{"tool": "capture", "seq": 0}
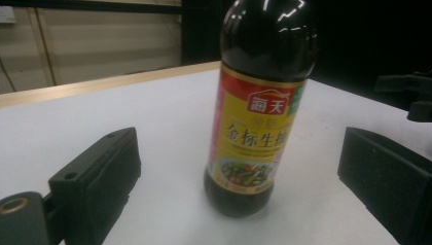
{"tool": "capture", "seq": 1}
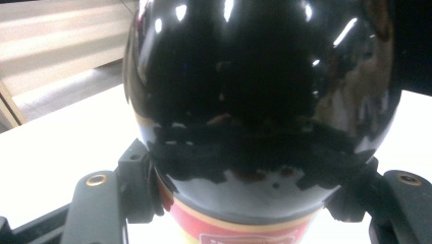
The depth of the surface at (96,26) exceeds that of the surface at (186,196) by 1239 mm.
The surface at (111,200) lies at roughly 63 mm from the camera.
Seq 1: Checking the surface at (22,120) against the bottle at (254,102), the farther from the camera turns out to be the surface at (22,120).
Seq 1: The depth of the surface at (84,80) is 1706 mm.
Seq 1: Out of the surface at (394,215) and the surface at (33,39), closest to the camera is the surface at (394,215).
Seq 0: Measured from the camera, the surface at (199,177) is 240 mm away.
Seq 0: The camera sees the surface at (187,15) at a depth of 1509 mm.
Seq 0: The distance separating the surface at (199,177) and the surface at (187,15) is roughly 1503 mm.
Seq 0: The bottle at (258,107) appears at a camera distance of 141 mm.
